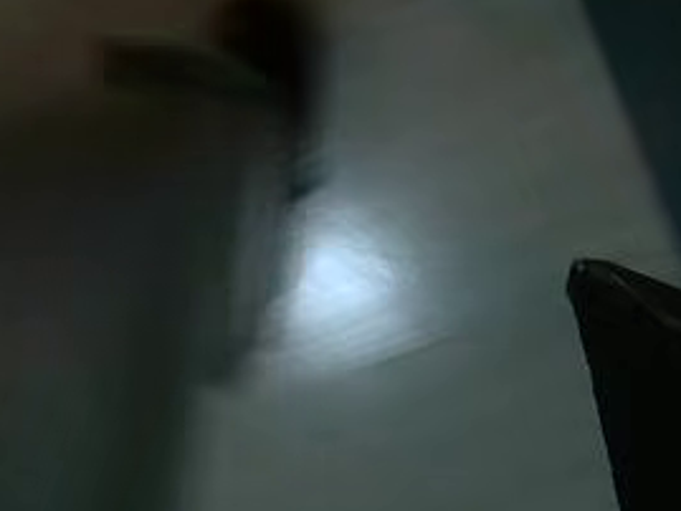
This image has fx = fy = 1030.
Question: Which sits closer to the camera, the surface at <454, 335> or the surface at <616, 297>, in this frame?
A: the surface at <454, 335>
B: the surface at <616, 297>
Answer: B

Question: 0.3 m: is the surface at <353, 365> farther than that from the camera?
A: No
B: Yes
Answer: B

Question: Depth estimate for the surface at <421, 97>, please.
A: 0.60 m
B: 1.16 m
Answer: A

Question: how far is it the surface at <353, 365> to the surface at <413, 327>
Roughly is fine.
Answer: 0.04 m

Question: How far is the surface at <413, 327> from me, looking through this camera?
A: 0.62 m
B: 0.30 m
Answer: A

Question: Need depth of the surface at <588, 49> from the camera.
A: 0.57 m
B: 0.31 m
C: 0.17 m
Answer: A

